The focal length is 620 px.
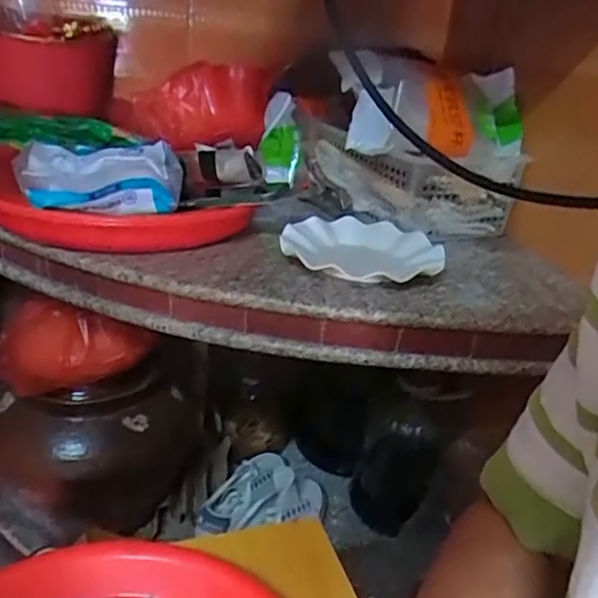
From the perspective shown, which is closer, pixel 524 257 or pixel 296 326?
pixel 296 326

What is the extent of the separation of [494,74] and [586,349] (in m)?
0.692

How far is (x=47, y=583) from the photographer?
1.214 feet

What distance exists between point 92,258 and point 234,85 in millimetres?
388

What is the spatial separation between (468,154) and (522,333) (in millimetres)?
292

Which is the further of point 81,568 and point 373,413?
point 373,413

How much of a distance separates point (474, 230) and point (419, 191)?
0.397ft

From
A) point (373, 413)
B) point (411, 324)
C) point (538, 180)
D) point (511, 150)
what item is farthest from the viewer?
point (373, 413)

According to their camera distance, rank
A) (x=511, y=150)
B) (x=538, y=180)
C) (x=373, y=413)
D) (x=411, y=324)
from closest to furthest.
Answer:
(x=411, y=324) < (x=538, y=180) < (x=511, y=150) < (x=373, y=413)

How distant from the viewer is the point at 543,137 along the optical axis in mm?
747

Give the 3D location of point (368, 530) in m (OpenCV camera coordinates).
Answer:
(0.116, 0.387, 1.027)

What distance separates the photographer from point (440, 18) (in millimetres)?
1067

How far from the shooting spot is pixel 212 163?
0.803 metres

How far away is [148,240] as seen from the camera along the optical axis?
2.134 ft

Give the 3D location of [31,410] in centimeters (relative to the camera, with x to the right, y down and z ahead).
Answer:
(-36.0, 15.0, 82.7)

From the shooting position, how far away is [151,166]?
653 millimetres

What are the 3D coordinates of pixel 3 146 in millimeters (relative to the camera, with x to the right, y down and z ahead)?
(-351, -180, 730)

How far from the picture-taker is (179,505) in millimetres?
997

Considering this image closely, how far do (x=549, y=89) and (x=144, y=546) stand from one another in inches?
30.54

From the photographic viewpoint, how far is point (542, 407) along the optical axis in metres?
0.349

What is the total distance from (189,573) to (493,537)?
0.609 feet

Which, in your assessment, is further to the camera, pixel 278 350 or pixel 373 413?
pixel 373 413

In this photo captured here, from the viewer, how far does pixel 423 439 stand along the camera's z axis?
964 millimetres
